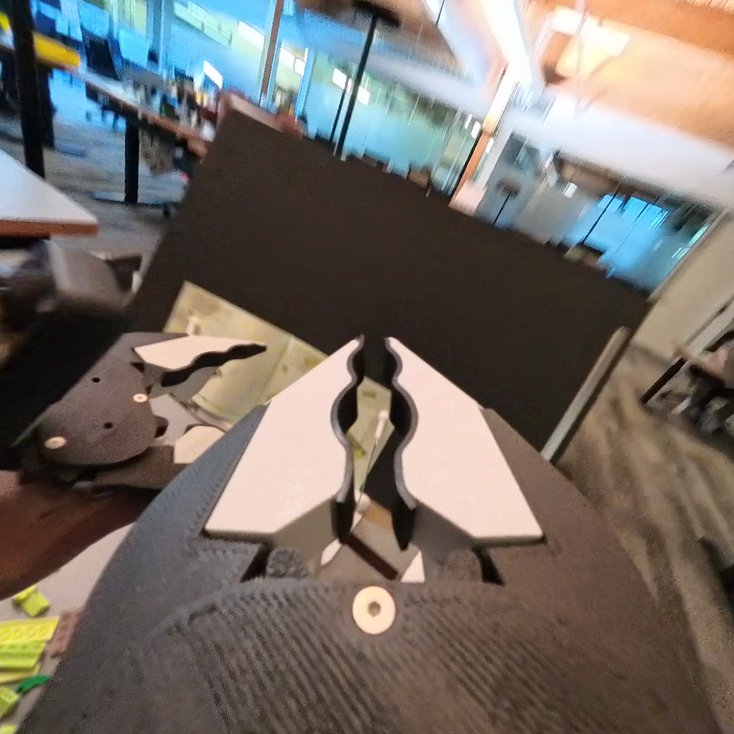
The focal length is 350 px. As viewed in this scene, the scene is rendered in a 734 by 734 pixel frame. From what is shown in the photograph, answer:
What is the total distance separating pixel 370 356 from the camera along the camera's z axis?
1.110 ft

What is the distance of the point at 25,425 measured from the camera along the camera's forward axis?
14.1cm

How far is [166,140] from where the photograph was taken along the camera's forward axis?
2.19 meters

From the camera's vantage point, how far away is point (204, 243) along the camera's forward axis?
37.7 centimetres

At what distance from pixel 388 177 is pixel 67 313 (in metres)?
0.30

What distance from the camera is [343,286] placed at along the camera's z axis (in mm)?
343

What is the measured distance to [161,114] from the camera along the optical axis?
86.09 inches

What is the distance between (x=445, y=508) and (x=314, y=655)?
1.31 inches

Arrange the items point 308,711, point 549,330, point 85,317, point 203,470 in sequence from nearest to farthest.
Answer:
1. point 308,711
2. point 203,470
3. point 85,317
4. point 549,330

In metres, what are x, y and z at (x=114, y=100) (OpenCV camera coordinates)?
(-1.674, -1.774, 2.379)

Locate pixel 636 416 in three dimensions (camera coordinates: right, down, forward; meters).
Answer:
(2.577, 0.468, 3.201)

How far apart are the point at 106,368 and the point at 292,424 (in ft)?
0.55

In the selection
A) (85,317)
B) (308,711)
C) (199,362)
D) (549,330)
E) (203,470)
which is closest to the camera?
(308,711)

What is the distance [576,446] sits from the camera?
7.542 feet

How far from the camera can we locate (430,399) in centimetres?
9.7

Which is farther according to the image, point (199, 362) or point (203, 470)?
point (199, 362)

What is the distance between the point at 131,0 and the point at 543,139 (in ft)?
20.33

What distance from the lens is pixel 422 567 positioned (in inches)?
17.84

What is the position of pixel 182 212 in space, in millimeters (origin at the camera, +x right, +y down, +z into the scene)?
(-199, -168, 384)

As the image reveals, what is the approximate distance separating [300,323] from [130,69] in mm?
2967

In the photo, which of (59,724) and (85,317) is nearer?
(59,724)

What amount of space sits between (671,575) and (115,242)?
359.8 centimetres

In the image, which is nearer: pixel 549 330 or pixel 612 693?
pixel 612 693
